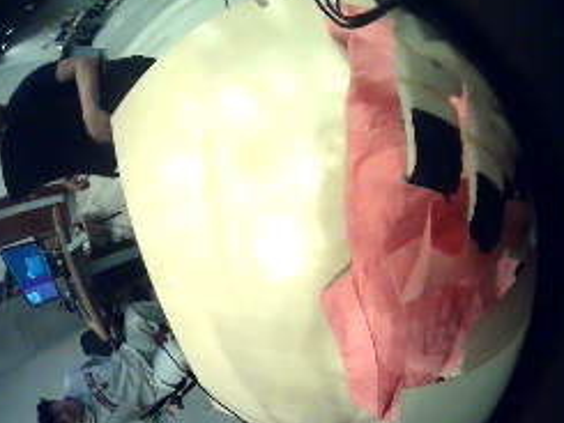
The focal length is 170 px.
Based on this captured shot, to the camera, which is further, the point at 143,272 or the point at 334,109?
the point at 143,272

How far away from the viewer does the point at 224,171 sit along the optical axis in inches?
6.68

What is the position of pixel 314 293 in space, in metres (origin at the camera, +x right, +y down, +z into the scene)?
(0.035, 0.077, 0.158)

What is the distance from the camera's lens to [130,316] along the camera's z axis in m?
0.596

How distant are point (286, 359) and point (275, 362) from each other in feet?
0.065

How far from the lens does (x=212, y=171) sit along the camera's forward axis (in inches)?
6.82

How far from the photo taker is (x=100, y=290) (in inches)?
36.88

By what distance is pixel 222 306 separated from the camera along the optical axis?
19.1 centimetres

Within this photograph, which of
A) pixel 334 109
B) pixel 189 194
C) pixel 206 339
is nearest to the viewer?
pixel 334 109

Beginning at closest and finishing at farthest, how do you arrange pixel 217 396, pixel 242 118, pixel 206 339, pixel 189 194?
1. pixel 242 118
2. pixel 189 194
3. pixel 206 339
4. pixel 217 396

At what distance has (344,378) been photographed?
15.4cm

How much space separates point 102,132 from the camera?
35.2cm

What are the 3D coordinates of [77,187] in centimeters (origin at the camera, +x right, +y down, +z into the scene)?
(-91.8, -19.2, 44.3)

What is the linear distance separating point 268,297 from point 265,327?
0.148ft

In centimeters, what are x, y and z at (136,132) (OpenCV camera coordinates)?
(-20.9, -14.0, 20.0)

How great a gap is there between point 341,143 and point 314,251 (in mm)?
93

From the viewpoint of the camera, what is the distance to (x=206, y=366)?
0.222 metres

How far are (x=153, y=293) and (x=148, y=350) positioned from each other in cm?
110.9

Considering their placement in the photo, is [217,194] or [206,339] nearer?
[217,194]

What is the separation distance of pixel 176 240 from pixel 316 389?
0.296 m

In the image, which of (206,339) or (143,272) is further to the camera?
(143,272)

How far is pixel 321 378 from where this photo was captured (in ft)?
0.532

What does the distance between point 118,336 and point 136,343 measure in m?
0.848
